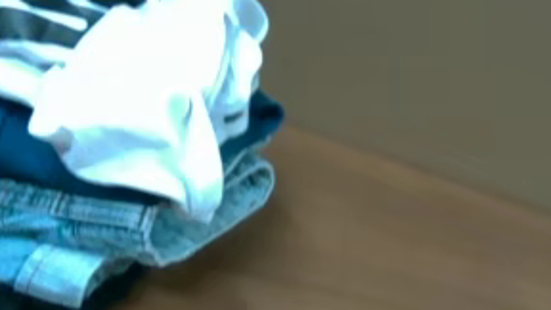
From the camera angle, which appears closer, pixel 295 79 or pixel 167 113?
pixel 167 113

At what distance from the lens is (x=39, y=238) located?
13.43 inches

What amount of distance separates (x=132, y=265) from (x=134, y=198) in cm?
8.6

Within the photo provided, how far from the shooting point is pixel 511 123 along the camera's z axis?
60.2 cm

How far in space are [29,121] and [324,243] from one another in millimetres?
244

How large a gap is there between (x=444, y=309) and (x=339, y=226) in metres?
0.110

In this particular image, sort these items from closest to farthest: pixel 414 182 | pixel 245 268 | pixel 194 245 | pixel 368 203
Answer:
1. pixel 194 245
2. pixel 245 268
3. pixel 368 203
4. pixel 414 182

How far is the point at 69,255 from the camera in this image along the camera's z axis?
334mm

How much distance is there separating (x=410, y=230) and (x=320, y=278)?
12.6 cm

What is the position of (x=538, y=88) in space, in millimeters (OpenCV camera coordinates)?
(255, -65, 580)

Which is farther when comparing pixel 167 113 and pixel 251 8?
pixel 251 8

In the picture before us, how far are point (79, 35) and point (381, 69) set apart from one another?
326 mm

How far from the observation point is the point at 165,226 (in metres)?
0.345

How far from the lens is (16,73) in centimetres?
33.5

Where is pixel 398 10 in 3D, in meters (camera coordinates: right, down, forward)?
(0.113, -0.131, 0.569)

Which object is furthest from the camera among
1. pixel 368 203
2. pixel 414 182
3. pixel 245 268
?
pixel 414 182

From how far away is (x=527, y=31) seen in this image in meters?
0.556

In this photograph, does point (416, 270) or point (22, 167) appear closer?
point (22, 167)

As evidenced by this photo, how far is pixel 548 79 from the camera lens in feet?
1.885

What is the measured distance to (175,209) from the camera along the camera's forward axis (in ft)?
1.066

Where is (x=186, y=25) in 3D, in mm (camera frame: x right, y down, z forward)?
(-49, -73, 379)

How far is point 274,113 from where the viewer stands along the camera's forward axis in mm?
447

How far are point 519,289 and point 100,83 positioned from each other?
0.378 m
